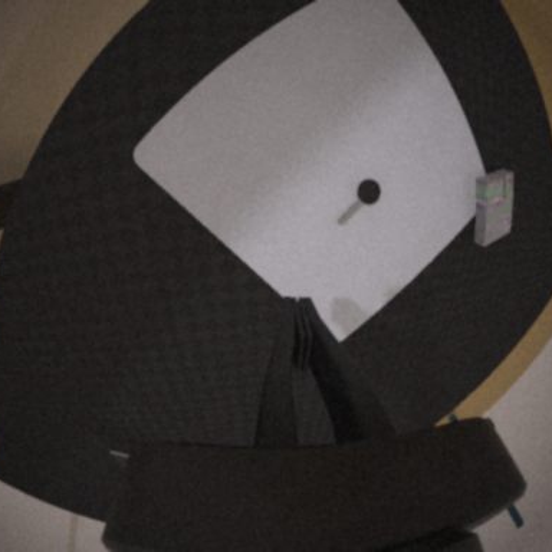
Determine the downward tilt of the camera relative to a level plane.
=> 59°
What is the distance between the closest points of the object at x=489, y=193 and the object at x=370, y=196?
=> 0.145 m
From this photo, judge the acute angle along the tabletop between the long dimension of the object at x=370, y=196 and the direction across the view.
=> 54°
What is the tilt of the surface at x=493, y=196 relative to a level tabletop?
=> 2°
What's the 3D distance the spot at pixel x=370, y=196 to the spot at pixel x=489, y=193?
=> 0.165 m
